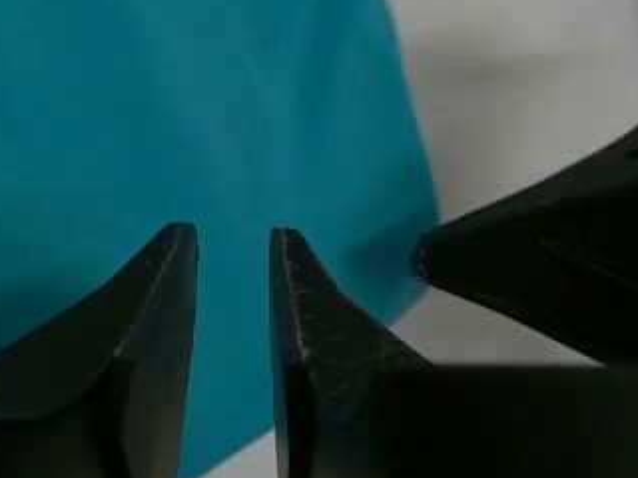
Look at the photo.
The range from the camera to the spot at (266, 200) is 27.3 cm.
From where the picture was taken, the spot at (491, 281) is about 23.8 cm away.
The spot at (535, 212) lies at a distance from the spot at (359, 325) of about 14.5 cm.
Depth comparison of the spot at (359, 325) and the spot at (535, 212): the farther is the spot at (535, 212).
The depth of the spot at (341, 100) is 29.4 cm.
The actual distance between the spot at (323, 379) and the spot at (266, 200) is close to 19.7 cm.
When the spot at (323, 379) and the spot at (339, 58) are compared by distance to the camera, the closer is the spot at (323, 379).
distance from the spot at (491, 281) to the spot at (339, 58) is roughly 10.5 cm
